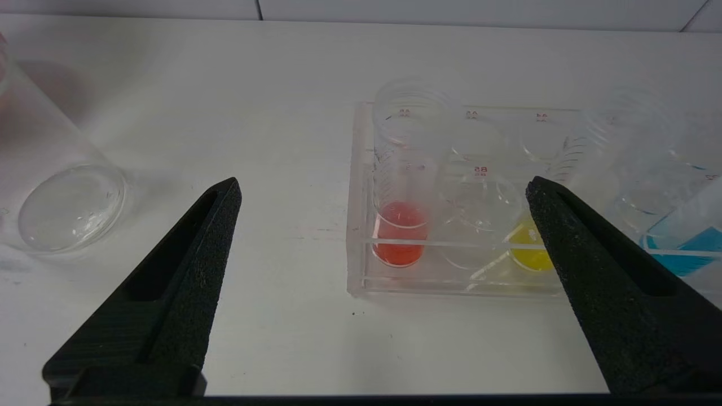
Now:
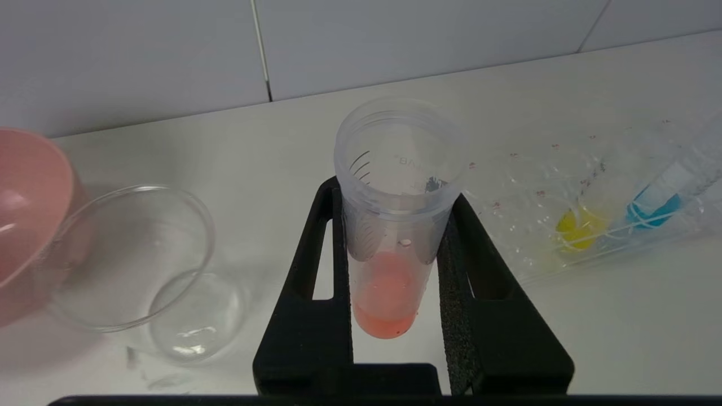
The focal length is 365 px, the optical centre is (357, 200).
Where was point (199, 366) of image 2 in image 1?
[44, 260]
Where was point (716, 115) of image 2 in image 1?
out of view
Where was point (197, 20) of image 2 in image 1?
out of view
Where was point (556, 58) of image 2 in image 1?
[640, 40]
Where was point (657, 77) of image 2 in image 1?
out of view
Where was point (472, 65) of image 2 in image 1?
[516, 26]
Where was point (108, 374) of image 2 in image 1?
out of view
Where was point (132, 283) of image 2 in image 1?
[31, 161]
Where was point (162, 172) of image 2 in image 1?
[118, 65]
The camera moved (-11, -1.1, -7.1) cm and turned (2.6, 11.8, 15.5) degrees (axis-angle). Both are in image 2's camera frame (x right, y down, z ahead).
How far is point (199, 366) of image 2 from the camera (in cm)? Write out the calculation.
Same point in image 1: (44, 260)
Lens distortion: small
With the camera's turn undone = (44, 260) rotated by (-2.6, -11.8, -15.5) degrees = (-83, 408)
Parallax in x = -83 - 199 = -282 px
Pixels from centre = -83 - 357 = -440 px
Depth = (focal length * move right - pixels from centre * move ahead) / parallax = (365 * (-11) - (-440) * (-7.1)) / (-282) = (-4015 - 3124) / (-282) = -7139 / (-282) = 25.3 cm
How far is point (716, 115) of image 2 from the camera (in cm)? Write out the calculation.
Same point in image 1: out of view, so can't triangulate
Depth ~ 41.9 cm
